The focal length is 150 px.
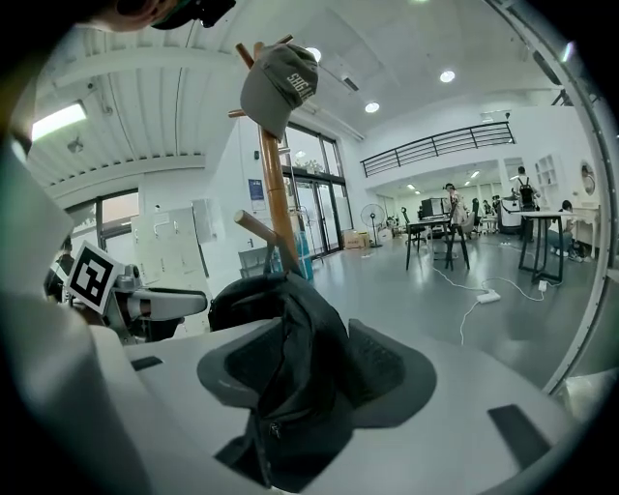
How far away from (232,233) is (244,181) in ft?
3.582

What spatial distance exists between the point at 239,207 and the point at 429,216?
4301mm

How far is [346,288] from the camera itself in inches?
79.10

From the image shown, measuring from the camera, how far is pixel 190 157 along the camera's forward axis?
1.872 meters

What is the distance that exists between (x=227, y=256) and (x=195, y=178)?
5.133 feet

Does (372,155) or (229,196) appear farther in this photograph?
(372,155)

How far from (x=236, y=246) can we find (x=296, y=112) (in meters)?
4.299

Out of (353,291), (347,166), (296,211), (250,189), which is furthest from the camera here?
(347,166)

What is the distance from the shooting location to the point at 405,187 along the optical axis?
195.12 inches

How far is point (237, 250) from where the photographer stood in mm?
2189

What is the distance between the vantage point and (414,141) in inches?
150.93

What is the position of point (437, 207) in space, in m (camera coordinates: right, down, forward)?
(3.075, -1.008, 2.842)

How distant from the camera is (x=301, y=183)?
3.976 m

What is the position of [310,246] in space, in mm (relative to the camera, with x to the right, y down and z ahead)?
(-12, -73, 4112)

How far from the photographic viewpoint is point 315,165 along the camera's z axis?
14.345 feet

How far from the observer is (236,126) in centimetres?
245.2

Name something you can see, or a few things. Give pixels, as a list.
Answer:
- bag [281,330]

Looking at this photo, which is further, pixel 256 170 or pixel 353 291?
pixel 256 170
